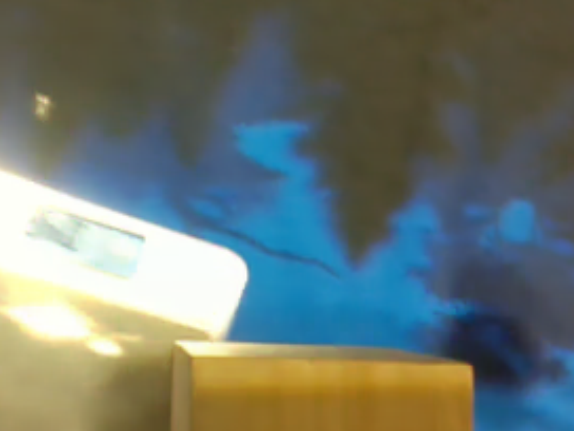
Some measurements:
(1) What's the depth of the glaring scale located at (x=7, y=383) in this frame? (in inches)
Solution: 11.3 inches or so.
(2) From where this photo was taken, how far away is the surface at (x=410, y=102)? (in inches)
Solution: That's 12.9 inches.
(3) Does the surface at (x=296, y=108) fall at a range of less than 17 inches from the camera? Write 1 for yes and 0 for no.
Solution: 1
